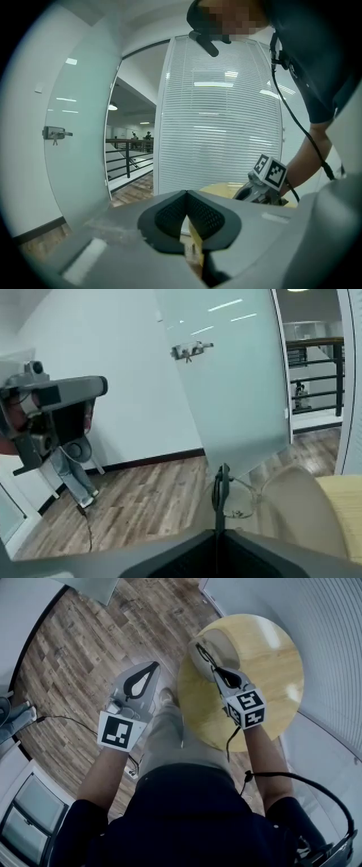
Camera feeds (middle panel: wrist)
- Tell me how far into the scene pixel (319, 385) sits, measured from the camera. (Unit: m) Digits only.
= 1.312
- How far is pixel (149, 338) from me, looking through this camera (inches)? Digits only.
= 55.7
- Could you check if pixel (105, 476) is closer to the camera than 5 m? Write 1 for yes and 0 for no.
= 1
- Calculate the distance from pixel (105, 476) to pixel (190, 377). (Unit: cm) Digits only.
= 202.5
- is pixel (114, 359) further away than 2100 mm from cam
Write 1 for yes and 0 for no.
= 0
